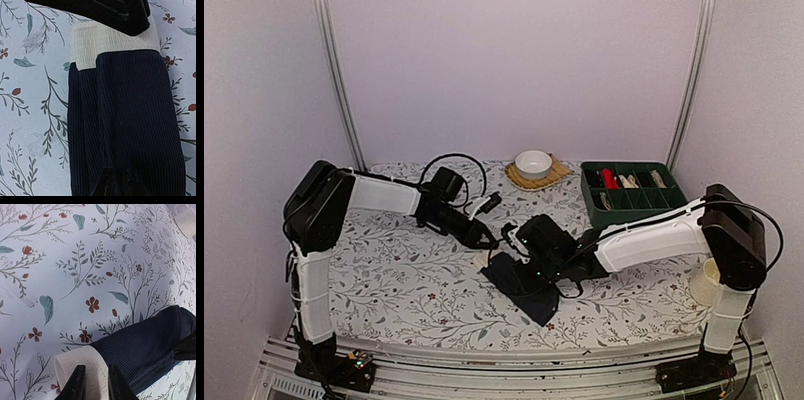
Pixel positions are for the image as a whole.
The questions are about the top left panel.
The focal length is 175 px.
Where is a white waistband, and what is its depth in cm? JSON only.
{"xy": [112, 45], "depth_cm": 12.9}
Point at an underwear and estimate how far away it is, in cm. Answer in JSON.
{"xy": [120, 116], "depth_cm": 11.9}
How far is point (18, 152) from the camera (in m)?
0.142
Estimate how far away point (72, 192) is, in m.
0.119
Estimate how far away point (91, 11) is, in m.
0.098
